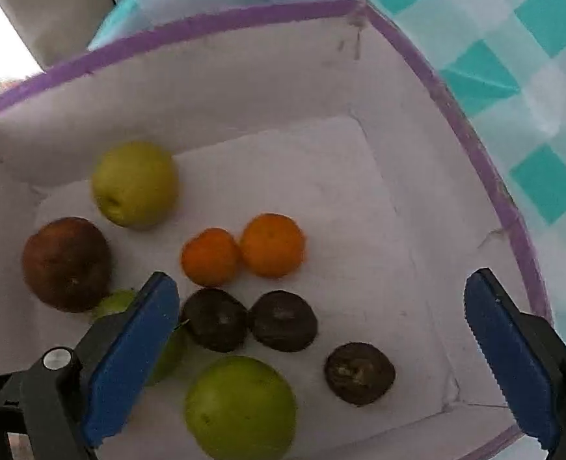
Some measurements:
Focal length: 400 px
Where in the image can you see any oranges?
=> (272,244)
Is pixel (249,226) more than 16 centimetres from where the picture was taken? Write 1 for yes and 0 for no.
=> 1
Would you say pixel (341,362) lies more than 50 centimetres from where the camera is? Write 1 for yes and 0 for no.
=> 0
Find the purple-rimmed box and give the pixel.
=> (477,155)
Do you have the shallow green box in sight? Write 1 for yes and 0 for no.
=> 0
